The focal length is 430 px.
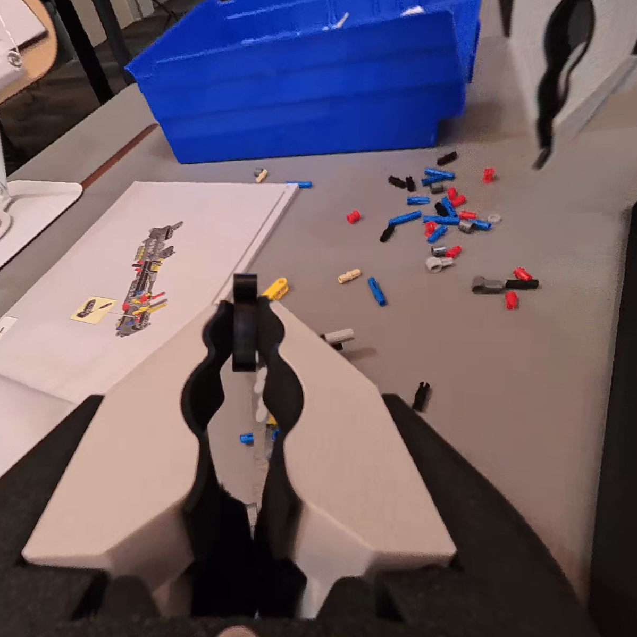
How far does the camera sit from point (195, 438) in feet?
0.26

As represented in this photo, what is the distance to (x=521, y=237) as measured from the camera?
12.35 inches

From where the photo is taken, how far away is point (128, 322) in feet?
0.98

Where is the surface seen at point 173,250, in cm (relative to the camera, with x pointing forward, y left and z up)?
(35.8, 12.9, 5.6)

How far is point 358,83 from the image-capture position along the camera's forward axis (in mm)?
376

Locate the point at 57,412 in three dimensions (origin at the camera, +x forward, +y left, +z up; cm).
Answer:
(23.3, 16.1, -5.8)

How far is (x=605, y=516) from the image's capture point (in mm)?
180

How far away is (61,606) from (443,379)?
217mm

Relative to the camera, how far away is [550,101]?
0.888ft

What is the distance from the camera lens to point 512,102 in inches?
17.38

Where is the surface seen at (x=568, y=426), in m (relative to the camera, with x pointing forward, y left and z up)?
(0.218, -0.111, -0.052)

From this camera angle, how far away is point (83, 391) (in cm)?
25.9

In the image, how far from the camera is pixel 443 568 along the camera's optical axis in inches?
2.54
